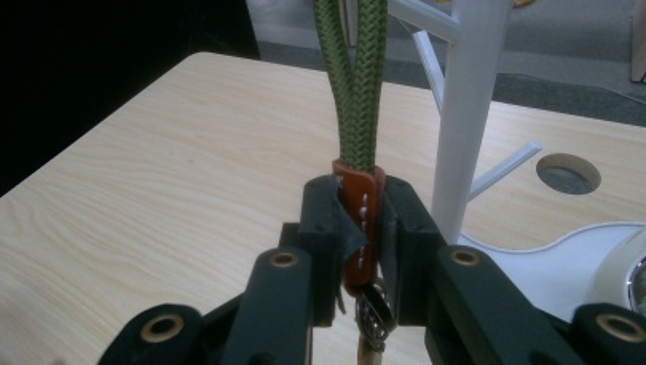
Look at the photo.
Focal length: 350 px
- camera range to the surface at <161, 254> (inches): 12.5
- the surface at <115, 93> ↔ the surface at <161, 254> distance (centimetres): 84.7
